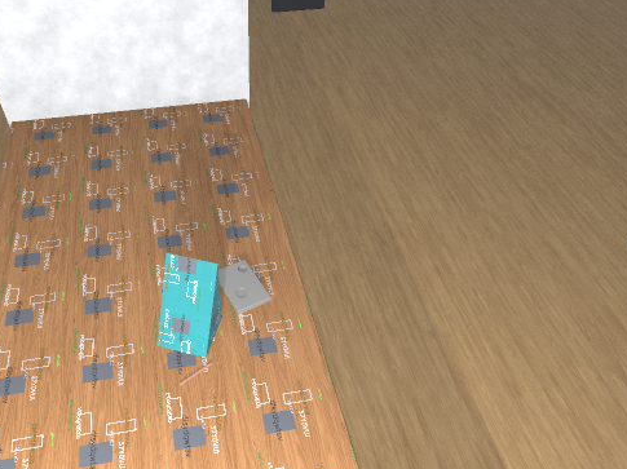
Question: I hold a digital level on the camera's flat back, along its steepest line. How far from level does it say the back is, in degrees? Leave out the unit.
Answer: 45

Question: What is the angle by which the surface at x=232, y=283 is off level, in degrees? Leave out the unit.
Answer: 1

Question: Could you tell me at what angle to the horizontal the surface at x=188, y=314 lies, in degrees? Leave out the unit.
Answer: 59

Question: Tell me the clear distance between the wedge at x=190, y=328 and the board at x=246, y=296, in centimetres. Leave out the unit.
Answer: 3

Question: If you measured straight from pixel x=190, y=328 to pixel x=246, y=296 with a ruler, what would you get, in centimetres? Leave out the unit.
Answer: 16

